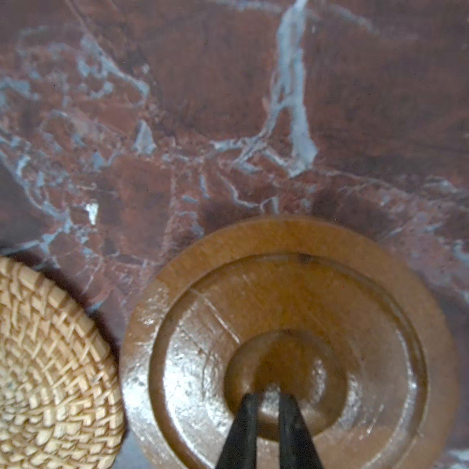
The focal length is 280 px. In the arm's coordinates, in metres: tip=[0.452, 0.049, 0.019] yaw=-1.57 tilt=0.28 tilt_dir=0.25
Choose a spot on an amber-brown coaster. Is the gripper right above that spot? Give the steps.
Amber-brown coaster: pixel (284, 304)
Where the gripper would land: (261, 403)
Gap right in the image ≈ 0.007 m
Gap up in the image ≈ 0.034 m
Image right, in the arm's axes = (cos(yaw), sin(yaw)) = (cos(-1.57), sin(-1.57)) = (0.001, -1.000)
Image up, in the arm's axes = (-sin(yaw), cos(yaw)) = (1.000, 0.001)
Move = gap right × image right + gap up × image up = 0.007 × (0.001, -1.000) + 0.034 × (1.000, 0.001) = (0.034, -0.007) m
Target = tip + move = (0.452, 0.049) + (0.034, -0.007) = (0.486, 0.042) m
Length of the move = √(0.034² + (-0.007)²) = 0.035 m
Lined up (within 0.02 m)? 0.035 ≥ 0.02, so no
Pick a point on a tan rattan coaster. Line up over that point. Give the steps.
Tan rattan coaster: pixel (2, 415)
Where the gripper would land: (261, 403)
Gap right in the image ≈ -0.101 m
Gap up in the image ≈ -0.012 m
Image right, in the arm's axes = (cos(yaw), sin(yaw)) = (cos(-1.57), sin(-1.57)) = (0.001, -1.000)
Image up, in the arm's axes = (-sin(yaw), cos(yaw)) = (1.000, 0.001)
Move = gap right × image right + gap up × image up = -0.101 × (0.001, -1.000) + (-0.012) × (1.000, 0.001) = (-0.012, 0.101) m
Target = tip + move = (0.452, 0.049) + (-0.012, 0.101) = (0.440, 0.150) m
Length of the move = √((-0.012)² + 0.101²) = 0.102 m
Lined up already (within 0.02 m)? 0.102 ≥ 0.02, so no
